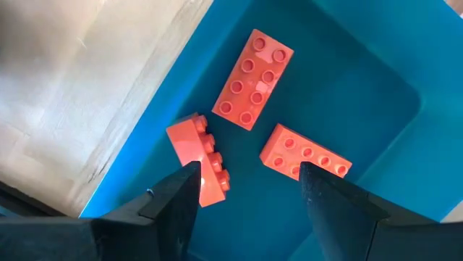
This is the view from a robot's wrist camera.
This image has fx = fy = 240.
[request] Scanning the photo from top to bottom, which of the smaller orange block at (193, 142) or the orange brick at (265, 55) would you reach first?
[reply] the orange brick
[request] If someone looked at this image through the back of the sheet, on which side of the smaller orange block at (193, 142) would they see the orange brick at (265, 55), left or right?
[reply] left
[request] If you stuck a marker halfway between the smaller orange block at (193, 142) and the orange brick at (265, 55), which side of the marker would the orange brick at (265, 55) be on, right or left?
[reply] right
